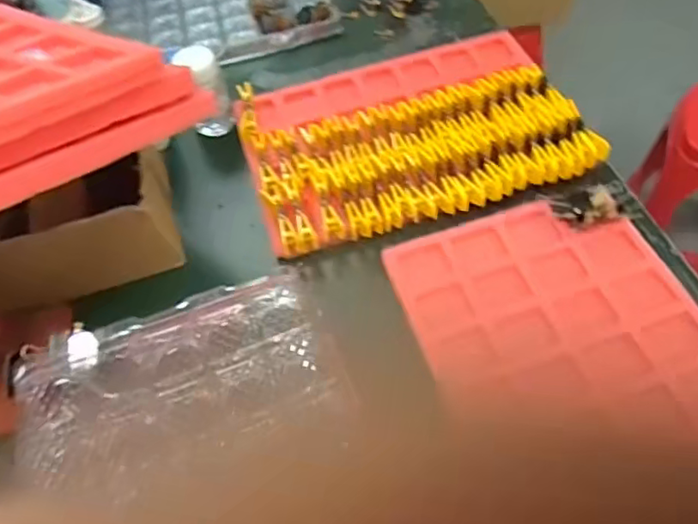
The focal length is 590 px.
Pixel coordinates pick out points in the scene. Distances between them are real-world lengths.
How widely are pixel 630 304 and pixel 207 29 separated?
36.38 inches

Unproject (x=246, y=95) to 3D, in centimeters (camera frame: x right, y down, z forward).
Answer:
(-16.7, -27.3, 97.3)

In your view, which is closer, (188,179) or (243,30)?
(188,179)

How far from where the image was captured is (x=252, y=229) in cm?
88.0

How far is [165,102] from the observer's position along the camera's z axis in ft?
2.117

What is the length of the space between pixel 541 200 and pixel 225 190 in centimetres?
46.9

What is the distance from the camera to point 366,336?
0.845m

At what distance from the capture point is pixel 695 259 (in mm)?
1522

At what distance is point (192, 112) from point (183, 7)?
0.661 metres

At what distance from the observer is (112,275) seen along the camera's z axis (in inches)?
33.51

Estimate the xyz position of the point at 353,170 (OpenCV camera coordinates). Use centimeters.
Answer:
(0.7, -13.0, 83.7)

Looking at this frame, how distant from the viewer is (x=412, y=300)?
29.13 inches

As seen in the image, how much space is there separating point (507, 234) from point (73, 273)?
592 mm

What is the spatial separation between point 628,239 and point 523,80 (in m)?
0.308

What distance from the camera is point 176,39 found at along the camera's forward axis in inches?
44.99

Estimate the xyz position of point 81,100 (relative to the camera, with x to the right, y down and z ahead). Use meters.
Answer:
(-0.245, -0.149, 0.551)

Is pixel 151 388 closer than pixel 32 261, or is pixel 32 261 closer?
pixel 151 388

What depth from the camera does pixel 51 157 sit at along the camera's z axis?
1.877 feet

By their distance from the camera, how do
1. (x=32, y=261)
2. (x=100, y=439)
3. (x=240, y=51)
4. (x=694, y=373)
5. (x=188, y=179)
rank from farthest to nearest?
(x=240, y=51)
(x=188, y=179)
(x=32, y=261)
(x=694, y=373)
(x=100, y=439)

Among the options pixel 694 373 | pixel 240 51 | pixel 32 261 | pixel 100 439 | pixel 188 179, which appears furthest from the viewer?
pixel 240 51

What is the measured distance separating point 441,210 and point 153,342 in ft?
1.369

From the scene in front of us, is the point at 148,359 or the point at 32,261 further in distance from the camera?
the point at 32,261

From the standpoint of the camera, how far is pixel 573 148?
81.6 cm
